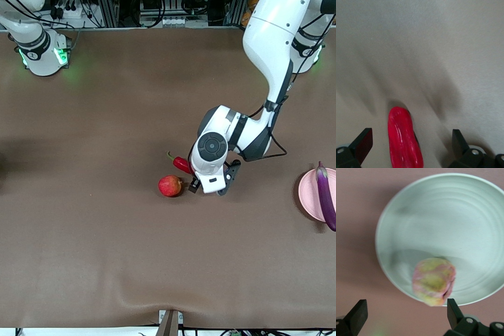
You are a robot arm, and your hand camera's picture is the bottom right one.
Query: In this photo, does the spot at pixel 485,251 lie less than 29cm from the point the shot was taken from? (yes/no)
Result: Yes.
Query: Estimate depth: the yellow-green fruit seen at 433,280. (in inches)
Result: 7.5in.
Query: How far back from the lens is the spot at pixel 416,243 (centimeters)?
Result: 23.8cm.
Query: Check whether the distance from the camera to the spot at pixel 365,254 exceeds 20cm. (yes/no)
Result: Yes.
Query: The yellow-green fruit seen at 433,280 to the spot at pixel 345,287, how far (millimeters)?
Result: 248mm.
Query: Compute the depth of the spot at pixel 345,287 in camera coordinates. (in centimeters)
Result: 32.4cm.
